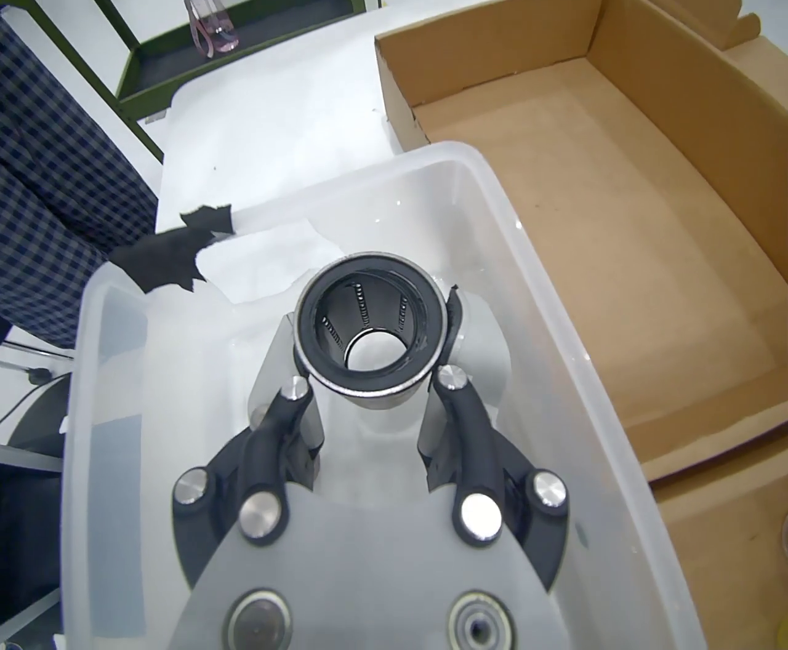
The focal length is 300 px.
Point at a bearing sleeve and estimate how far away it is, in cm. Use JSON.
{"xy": [370, 383], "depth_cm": 9.4}
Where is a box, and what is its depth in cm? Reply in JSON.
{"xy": [616, 203], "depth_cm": 20.3}
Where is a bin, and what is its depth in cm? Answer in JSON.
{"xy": [527, 250], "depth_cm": 10.3}
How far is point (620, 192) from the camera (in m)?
0.205
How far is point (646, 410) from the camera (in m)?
0.156
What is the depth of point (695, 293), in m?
0.172
